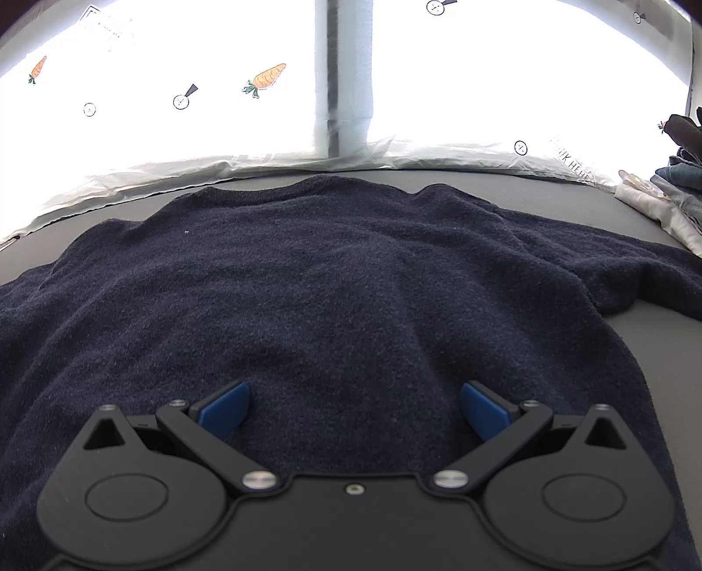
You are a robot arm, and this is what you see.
What's the camera's distance to pixel (x=322, y=77), in mm? -> The picture puts pixel (x=322, y=77) at a depth of 376 mm.
What's the camera's distance to pixel (x=105, y=186), in mm? -> The picture puts pixel (x=105, y=186) at a depth of 418 mm.
What's the camera's distance to pixel (x=409, y=86), in mm? -> The picture puts pixel (x=409, y=86) at a depth of 398 mm.
What's the camera's distance to pixel (x=327, y=139), in mm? -> The picture puts pixel (x=327, y=139) at a depth of 438 mm.
What's the camera's distance to pixel (x=263, y=397), in mm? -> The picture puts pixel (x=263, y=397) at a depth of 143 mm.
What's the camera's distance to pixel (x=633, y=378), in mm? -> The picture puts pixel (x=633, y=378) at a depth of 139 mm.
Find the distance between pixel (x=435, y=321) and pixel (x=327, y=139). I need it in mm. -> The distance from pixel (x=435, y=321) to pixel (x=327, y=139) is 371 mm.
